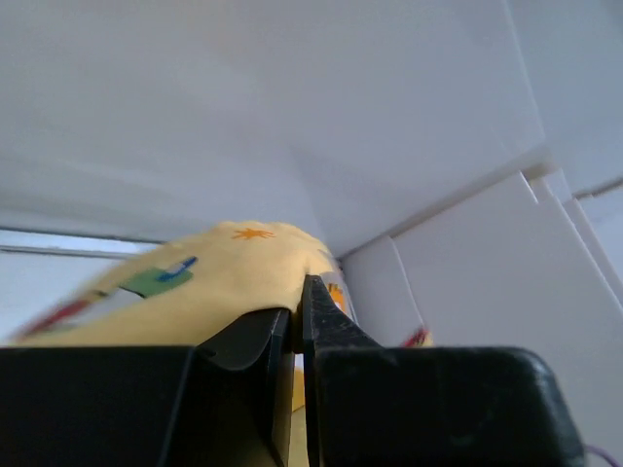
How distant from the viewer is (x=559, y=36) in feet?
1.370

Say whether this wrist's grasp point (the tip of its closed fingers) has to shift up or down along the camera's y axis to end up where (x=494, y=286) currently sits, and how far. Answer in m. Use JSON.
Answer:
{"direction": "down", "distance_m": 0.087}

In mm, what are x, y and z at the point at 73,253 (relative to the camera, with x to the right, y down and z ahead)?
(-319, 19, 500)

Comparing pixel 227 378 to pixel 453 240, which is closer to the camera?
pixel 227 378

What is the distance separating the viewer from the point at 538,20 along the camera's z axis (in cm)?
38.3

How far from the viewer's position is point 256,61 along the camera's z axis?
1.076 feet

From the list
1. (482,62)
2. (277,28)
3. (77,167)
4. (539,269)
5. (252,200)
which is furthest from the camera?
(539,269)

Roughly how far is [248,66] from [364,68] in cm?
11.6

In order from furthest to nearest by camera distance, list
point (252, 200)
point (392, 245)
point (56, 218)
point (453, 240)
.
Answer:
1. point (392, 245)
2. point (453, 240)
3. point (252, 200)
4. point (56, 218)

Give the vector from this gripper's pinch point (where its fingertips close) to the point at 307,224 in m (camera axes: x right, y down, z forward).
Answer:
(-0.008, -0.044, 0.580)

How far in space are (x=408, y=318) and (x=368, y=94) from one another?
0.653 meters

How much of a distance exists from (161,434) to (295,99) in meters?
0.391

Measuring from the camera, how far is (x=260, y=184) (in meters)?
0.532

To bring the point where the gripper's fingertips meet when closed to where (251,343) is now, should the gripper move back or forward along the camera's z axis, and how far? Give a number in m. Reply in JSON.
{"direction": "back", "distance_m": 0.070}

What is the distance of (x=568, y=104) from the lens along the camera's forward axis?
577 mm

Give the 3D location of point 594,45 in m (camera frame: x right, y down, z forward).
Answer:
(0.336, -0.233, 0.453)

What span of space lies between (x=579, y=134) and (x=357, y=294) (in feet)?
1.989

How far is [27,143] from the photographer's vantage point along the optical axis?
0.343 metres

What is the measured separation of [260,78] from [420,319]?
2.396 ft

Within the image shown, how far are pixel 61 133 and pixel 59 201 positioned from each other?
4.98 inches

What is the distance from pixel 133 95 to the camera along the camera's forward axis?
0.326 m

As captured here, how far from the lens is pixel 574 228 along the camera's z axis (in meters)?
0.742

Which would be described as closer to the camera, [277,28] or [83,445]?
[83,445]

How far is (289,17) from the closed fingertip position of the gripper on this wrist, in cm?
24.0

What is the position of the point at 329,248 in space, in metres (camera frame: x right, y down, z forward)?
(0.036, 0.023, 0.914)

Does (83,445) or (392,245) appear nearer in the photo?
(83,445)

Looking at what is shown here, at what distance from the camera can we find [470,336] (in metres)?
0.842
